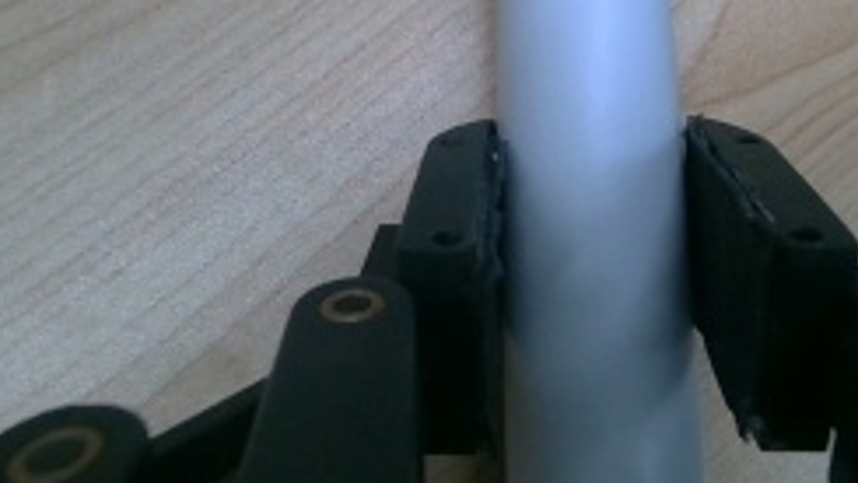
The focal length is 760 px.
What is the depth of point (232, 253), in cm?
10.7
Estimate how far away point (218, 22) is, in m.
0.112
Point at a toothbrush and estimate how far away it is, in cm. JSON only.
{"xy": [600, 390], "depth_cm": 8.3}
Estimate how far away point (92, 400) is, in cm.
10.2
